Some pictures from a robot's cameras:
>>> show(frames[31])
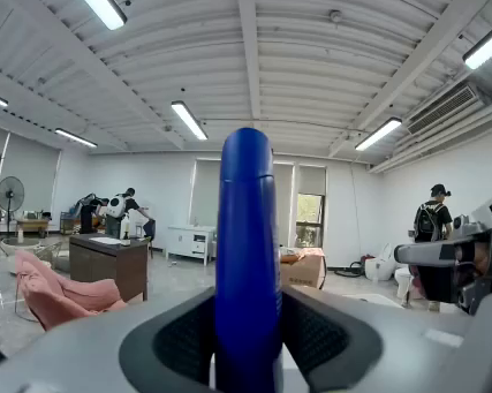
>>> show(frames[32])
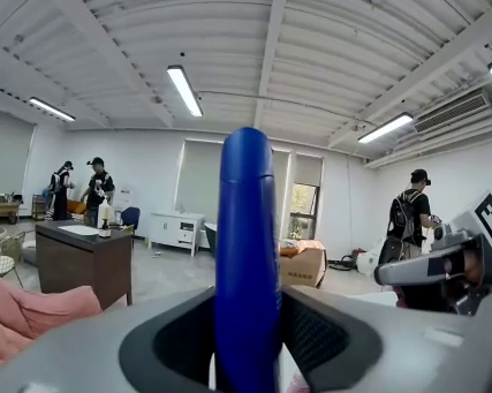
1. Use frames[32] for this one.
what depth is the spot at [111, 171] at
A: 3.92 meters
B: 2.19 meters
A
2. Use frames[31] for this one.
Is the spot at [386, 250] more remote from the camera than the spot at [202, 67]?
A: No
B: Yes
B
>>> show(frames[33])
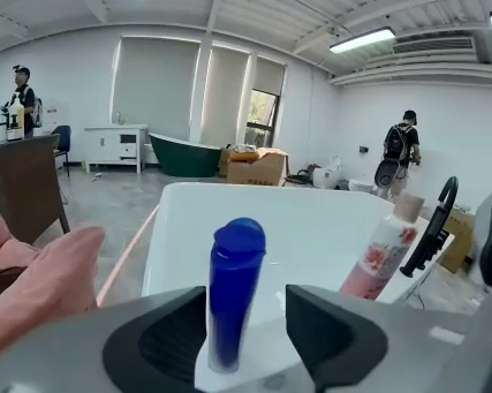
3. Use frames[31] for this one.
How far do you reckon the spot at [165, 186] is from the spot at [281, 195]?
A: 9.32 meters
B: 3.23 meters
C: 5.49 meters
B
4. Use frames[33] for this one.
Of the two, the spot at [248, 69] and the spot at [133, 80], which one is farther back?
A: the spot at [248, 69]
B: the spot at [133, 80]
A
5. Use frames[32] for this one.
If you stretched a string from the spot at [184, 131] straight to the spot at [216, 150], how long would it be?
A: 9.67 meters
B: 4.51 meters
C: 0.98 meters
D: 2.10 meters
C
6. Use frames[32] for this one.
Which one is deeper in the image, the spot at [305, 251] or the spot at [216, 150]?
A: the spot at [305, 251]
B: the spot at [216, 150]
B
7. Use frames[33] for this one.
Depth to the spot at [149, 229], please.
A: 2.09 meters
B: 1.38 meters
B
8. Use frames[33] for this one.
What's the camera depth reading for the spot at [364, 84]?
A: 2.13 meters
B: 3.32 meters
B
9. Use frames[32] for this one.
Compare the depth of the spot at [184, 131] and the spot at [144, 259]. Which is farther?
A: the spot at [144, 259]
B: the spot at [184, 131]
B
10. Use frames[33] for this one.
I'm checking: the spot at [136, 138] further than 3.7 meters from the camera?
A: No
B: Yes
A
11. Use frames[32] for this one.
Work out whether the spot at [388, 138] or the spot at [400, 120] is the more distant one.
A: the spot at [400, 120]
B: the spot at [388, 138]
B
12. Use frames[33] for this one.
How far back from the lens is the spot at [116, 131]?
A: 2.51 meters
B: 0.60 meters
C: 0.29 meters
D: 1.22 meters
A
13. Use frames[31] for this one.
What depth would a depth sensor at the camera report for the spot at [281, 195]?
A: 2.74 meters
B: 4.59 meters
B
